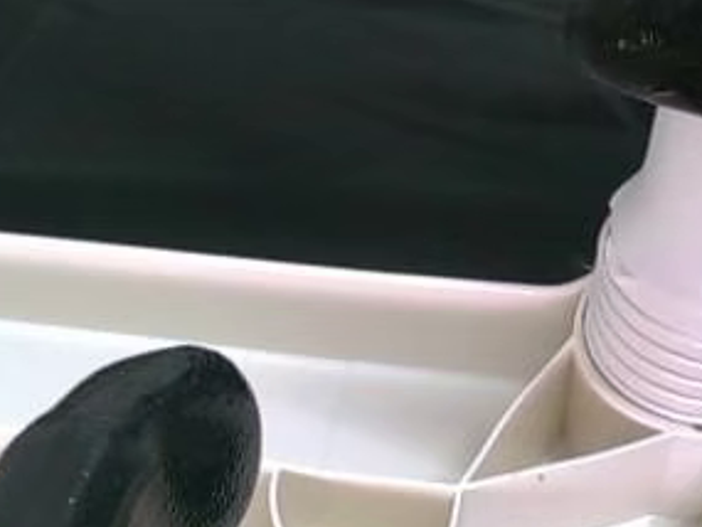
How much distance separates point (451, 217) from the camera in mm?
291

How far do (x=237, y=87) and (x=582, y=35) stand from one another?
246 millimetres

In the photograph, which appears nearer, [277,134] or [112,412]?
[112,412]

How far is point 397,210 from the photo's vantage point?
11.71 inches

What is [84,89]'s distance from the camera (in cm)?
36.8

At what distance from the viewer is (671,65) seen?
11.5 centimetres

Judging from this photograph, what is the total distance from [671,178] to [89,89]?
0.816ft

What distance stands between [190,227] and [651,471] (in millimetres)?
163

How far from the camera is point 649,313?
186 millimetres

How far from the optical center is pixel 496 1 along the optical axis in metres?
0.364

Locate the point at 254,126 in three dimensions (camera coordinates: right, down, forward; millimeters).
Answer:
(-31, -45, 338)

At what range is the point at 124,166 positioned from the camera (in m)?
0.334

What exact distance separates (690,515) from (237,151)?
0.190 m

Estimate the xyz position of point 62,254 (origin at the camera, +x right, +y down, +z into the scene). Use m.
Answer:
(-0.070, -0.002, 0.253)

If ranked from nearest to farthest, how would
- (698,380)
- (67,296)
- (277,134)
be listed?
(698,380) → (67,296) → (277,134)

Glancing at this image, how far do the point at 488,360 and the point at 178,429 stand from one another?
156 millimetres

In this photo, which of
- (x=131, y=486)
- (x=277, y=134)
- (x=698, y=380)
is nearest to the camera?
(x=131, y=486)

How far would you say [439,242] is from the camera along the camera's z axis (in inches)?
11.17

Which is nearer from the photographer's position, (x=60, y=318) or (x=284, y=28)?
(x=60, y=318)

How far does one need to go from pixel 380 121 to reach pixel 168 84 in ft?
0.269

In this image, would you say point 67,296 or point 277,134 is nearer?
point 67,296

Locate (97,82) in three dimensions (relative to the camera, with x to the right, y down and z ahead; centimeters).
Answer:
(-9.0, -6.4, 37.0)

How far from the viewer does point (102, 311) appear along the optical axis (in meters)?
0.256
